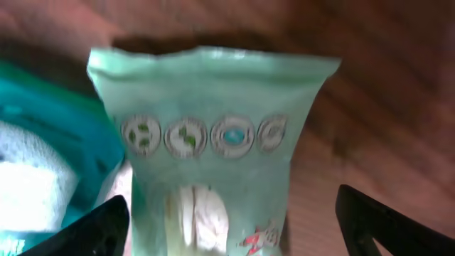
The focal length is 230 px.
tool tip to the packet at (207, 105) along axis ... 0.3 inches
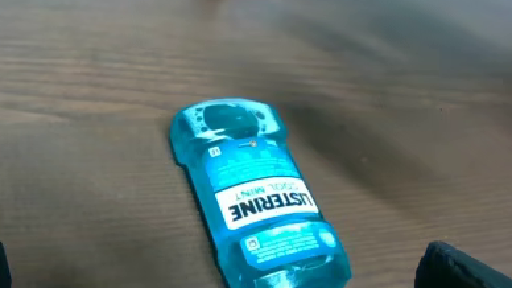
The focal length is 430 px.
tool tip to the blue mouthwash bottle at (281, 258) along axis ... 3.5 inches
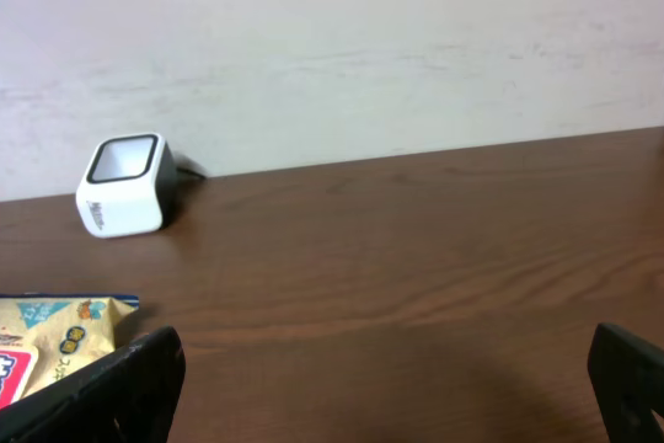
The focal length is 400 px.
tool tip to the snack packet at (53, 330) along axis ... 5.9 inches
